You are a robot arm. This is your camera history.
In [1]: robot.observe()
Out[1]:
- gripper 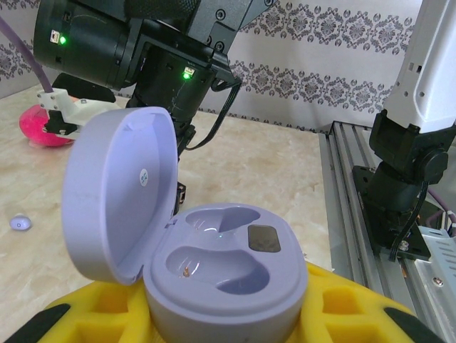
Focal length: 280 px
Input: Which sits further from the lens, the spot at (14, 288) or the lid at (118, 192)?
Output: The spot at (14, 288)
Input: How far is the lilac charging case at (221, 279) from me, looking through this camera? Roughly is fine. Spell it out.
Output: Seven centimetres
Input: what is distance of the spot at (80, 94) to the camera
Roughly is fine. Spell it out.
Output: Fifty-one centimetres
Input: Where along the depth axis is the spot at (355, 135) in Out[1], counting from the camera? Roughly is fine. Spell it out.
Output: Sixty-three centimetres
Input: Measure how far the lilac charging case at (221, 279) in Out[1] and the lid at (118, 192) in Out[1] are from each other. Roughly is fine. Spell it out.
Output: Three centimetres
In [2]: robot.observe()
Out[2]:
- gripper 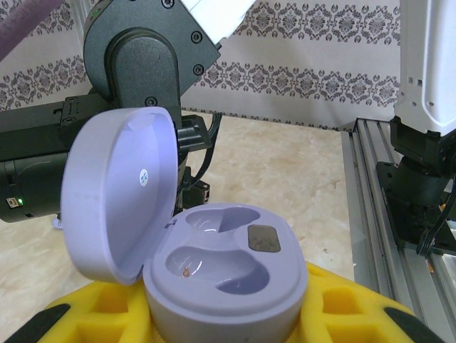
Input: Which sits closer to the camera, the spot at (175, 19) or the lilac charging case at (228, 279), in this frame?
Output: The lilac charging case at (228, 279)
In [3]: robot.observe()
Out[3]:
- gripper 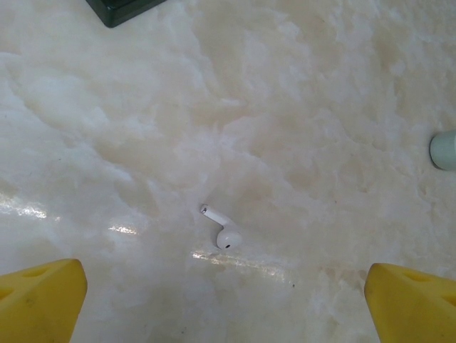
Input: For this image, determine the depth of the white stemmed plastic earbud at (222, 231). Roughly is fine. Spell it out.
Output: Seventeen centimetres
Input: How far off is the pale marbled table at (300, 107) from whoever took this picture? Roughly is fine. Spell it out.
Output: Twenty-two centimetres
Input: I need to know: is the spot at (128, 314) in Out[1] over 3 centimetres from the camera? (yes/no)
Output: Yes
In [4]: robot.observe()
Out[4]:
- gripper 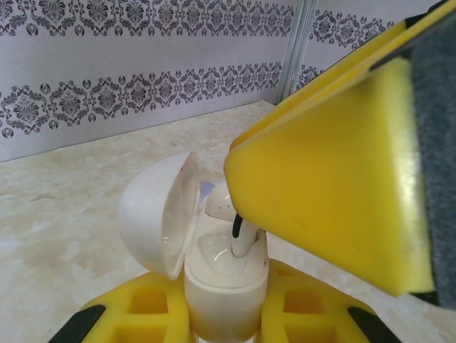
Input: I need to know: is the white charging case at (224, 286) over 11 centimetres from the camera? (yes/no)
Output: No
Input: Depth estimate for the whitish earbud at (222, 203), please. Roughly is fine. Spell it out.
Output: Eight centimetres
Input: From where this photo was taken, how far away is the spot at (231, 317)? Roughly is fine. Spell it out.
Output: Six centimetres
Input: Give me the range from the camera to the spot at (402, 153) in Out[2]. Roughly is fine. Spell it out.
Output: Thirty-seven centimetres
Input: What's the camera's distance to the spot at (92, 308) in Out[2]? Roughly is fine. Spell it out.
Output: Six centimetres
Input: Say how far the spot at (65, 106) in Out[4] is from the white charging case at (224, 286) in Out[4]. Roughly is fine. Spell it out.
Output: Forty-seven centimetres
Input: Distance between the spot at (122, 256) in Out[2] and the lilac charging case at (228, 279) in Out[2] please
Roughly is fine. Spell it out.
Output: Three centimetres
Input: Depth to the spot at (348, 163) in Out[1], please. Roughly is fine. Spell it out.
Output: Fifty-three centimetres
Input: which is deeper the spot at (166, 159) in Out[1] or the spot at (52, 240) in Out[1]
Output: The spot at (52, 240) in Out[1]
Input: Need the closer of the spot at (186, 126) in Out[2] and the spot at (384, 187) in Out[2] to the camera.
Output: The spot at (186, 126) in Out[2]
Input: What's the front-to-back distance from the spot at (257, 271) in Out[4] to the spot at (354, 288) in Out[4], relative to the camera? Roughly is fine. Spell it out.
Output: Twenty-three centimetres
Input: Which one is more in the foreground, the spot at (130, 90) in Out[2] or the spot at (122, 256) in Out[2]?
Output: The spot at (122, 256) in Out[2]
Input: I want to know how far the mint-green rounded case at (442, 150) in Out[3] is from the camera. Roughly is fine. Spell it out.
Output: Twenty-seven centimetres
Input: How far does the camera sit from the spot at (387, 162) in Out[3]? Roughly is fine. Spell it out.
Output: Twenty-six centimetres
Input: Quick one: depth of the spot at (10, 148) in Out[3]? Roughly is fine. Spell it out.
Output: Fourteen centimetres
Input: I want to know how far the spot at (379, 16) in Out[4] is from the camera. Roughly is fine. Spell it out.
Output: Sixty-one centimetres
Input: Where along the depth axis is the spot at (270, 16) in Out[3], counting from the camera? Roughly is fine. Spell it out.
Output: Twenty-one centimetres
